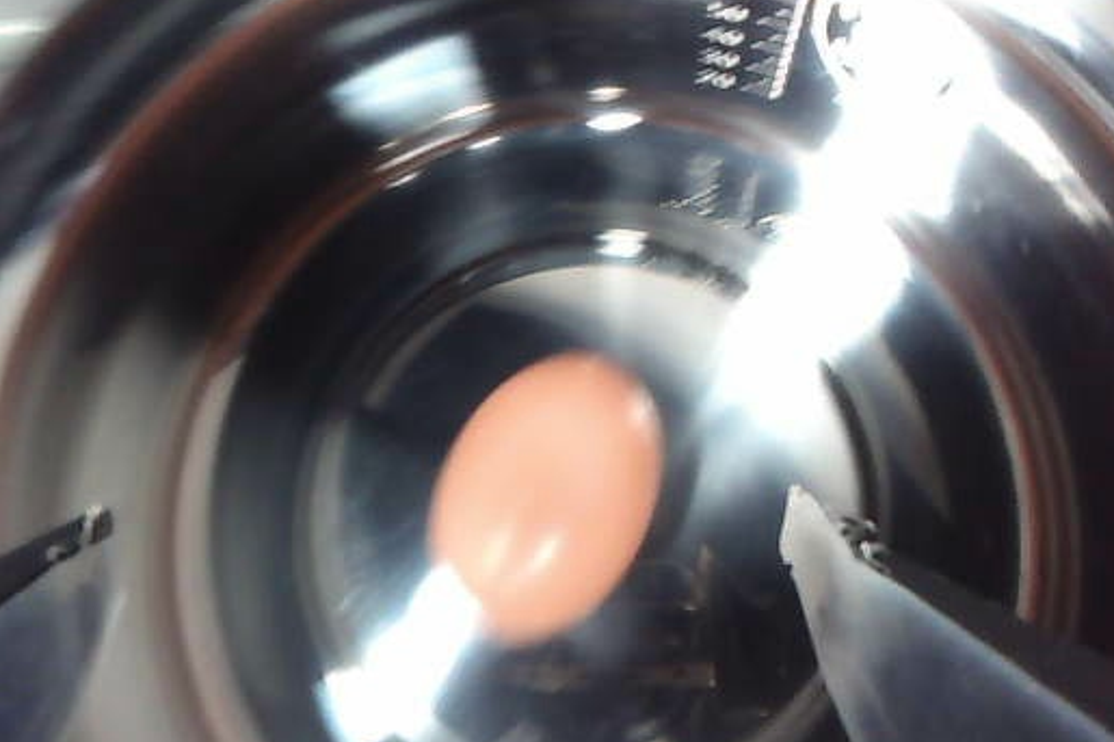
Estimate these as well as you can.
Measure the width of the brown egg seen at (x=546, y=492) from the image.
Around 1.7 inches

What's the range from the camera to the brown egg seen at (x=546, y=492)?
Around 7.4 inches

